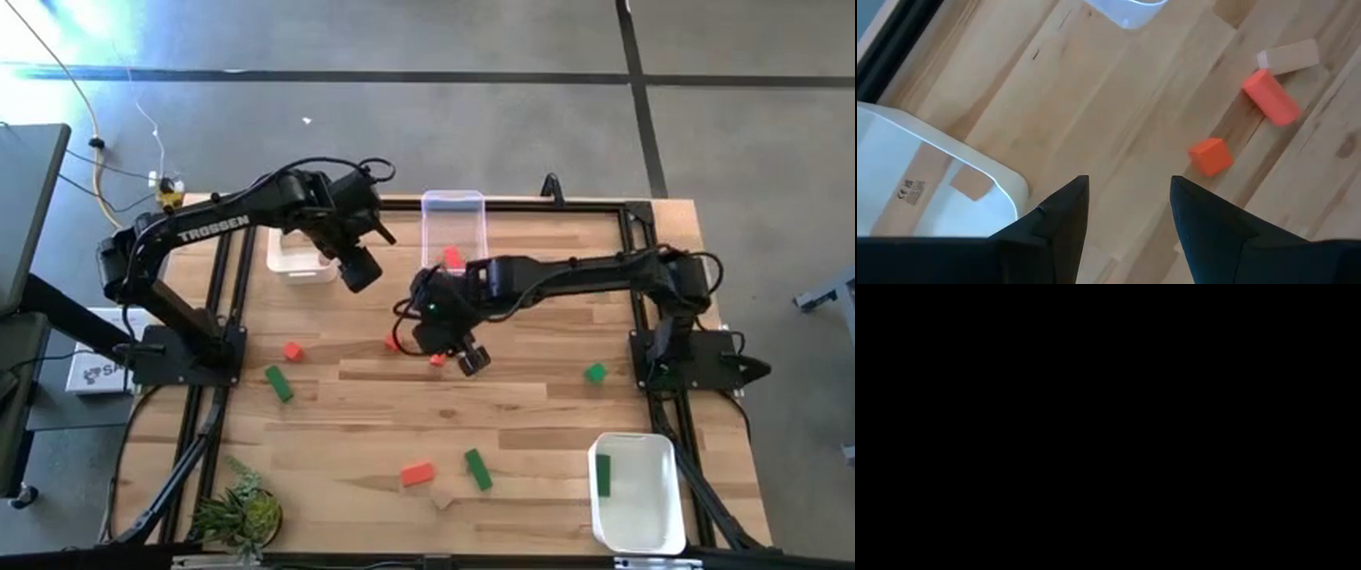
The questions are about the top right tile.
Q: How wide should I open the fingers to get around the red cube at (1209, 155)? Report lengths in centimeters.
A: I'd put it at 4.4 cm.
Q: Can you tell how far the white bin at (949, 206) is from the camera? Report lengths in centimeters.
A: It's 27.6 cm away.
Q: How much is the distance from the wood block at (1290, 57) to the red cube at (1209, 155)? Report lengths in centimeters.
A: 14.4 cm
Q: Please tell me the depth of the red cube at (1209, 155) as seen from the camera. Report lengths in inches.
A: Maybe 10.5 in.
